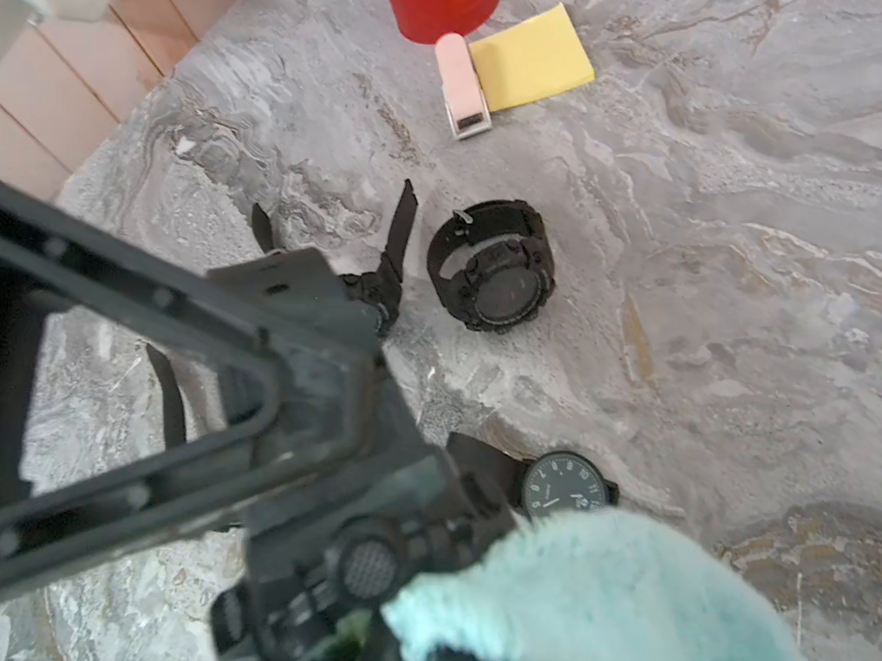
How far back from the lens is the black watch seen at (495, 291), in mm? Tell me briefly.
317 millimetres or so.
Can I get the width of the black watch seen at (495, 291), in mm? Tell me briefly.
Around 66 millimetres, I'd say.
